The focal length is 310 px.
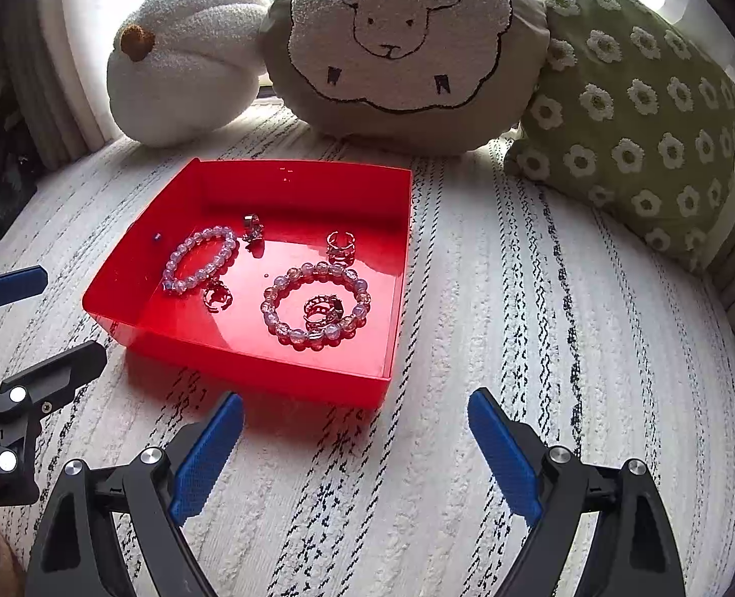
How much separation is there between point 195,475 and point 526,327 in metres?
0.225

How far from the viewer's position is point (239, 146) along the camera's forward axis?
36.8 centimetres

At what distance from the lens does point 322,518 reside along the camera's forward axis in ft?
0.442

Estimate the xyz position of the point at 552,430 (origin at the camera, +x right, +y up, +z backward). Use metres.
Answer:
(0.124, -0.086, -0.166)

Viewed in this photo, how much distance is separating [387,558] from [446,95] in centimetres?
39.3

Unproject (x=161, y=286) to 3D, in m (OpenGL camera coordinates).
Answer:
(-0.171, 0.011, -0.216)

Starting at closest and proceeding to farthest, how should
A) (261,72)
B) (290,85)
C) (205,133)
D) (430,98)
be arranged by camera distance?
1. (430,98)
2. (290,85)
3. (261,72)
4. (205,133)

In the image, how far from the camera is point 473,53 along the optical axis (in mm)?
229

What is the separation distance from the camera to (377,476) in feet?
0.496

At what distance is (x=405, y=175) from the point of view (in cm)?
23.4

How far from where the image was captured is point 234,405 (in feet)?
0.330

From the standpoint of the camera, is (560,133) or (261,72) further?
(261,72)

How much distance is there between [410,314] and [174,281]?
0.185 meters

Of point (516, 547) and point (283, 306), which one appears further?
point (283, 306)

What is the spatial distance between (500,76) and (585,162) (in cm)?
14.5

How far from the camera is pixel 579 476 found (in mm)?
58

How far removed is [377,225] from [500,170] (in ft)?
0.705

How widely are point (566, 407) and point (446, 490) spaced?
4.10 inches

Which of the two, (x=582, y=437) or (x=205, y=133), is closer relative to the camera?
(x=582, y=437)

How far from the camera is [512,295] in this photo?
231 mm

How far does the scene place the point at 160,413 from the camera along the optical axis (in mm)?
159

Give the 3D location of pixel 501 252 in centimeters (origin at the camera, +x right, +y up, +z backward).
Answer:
(12.1, 4.1, -26.0)

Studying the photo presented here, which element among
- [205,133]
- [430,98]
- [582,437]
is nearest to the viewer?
[582,437]
